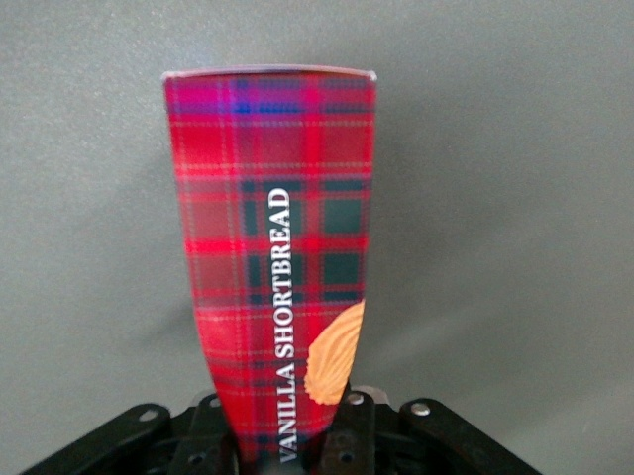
Prompt: How far is the point at (236, 25) from me, looking through this camera?
Response: ~15.7 cm

Prompt: Give the pixel coordinates of the box.
Response: (272, 268)

Prompt: At what distance from the camera does the point at (94, 261) appear?
Response: ~18.2 cm

